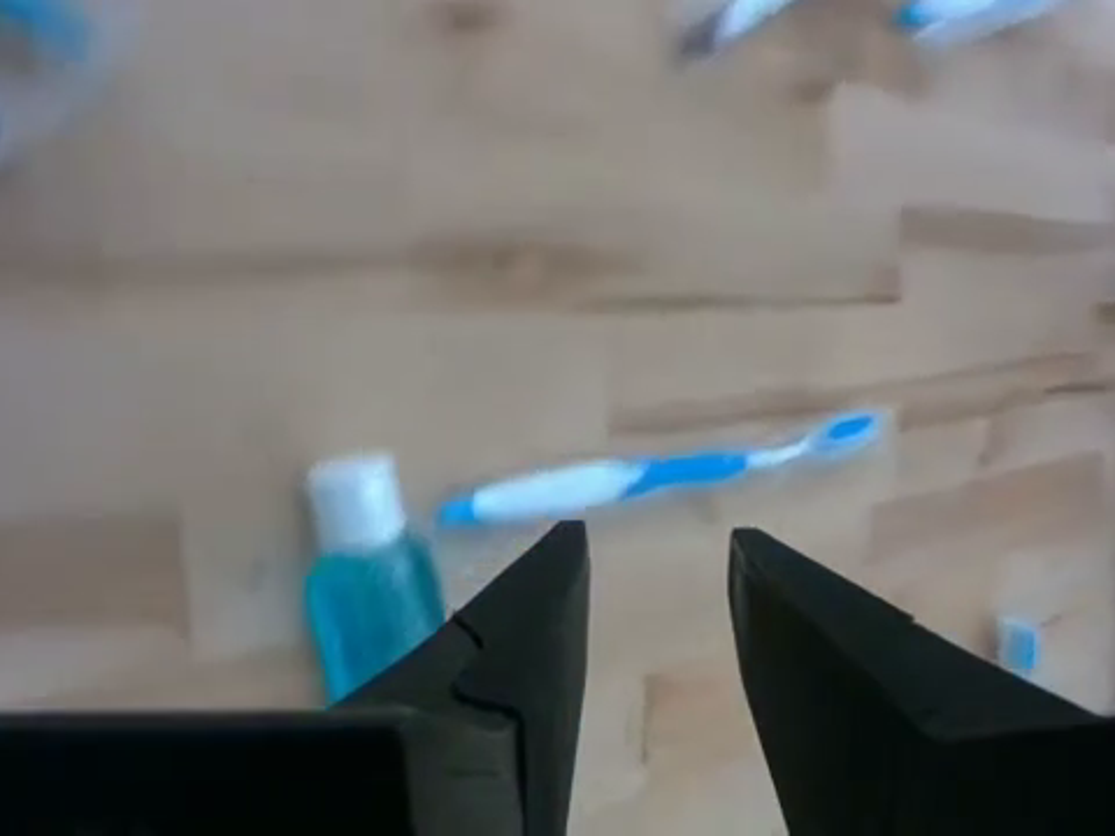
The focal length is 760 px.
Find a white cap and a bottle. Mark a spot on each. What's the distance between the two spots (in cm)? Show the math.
White cap: at (356, 500), depth ≈ 19.2 cm
Bottle: at (377, 604), depth ≈ 19.7 cm
Difference in the image plane ≈ 2.8 cm
Depth difference = 19.7 - 19.2 = 0.5 cm
Distance = √(difference in the image plane² + depth difference²) = √(2.8² + 0.5²) = 2.8 cm
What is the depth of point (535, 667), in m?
0.066
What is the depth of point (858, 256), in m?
0.312
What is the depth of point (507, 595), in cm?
8.1
